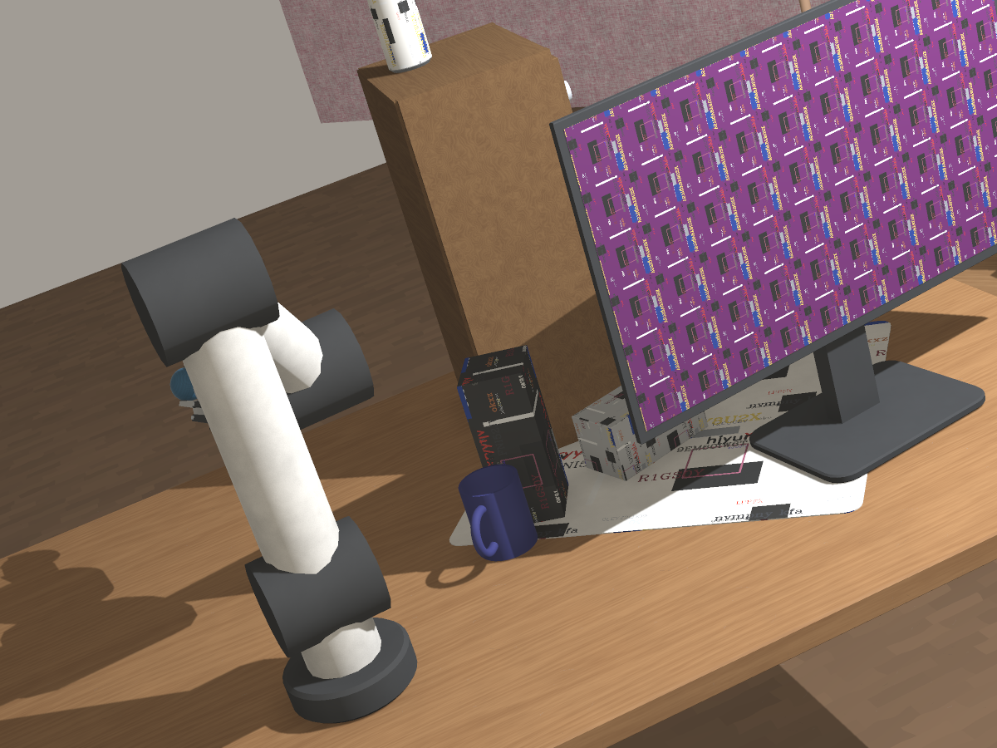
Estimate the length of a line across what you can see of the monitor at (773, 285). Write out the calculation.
Real size ≈ 46.4 cm
Edge pixels: (773, 25), (773, 456)
Size in pixels = 456 - 25 = 431 px
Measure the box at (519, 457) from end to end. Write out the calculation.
Real size ≈ 19.4 cm
Edge pixels: (488, 353), (538, 521)
Size in pixels = sqrt((538 - 488)^2 + (521 - 353)^2) = 175 px
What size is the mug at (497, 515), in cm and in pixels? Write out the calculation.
Real size ≈ 10.5 cm
Edge pixels: (482, 467), (511, 558)
Size in pixels = sqrt((511 - 482)^2 + (558 - 467)^2) = 96 px
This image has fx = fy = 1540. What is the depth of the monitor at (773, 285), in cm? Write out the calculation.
Distance from the camera = focal length * real size / size in pixels = 1540 * 46.4 / 431 = 165.8 cm
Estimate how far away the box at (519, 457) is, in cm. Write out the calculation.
Distance from the camera = focal length * real size / size in pixels = 1540 * 19.4 / 175 = 170.7 cm
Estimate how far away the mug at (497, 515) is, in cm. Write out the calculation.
Distance from the camera = focal length * real size / size in pixels = 1540 * 10.5 / 96 = 168.4 cm
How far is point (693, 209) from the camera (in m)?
1.51
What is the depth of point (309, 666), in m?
1.48
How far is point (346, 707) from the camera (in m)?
1.45
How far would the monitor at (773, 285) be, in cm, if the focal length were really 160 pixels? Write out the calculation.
Distance from the camera = focal length * real size / size in pixels = 160 * 46.4 / 431 = 17.2 cm
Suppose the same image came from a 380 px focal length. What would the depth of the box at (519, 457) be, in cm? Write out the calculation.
Distance from the camera = focal length * real size / size in pixels = 380 * 19.4 / 175 = 42.1 cm
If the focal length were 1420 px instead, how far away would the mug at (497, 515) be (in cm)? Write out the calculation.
Distance from the camera = focal length * real size / size in pixels = 1420 * 10.5 / 96 = 155.3 cm
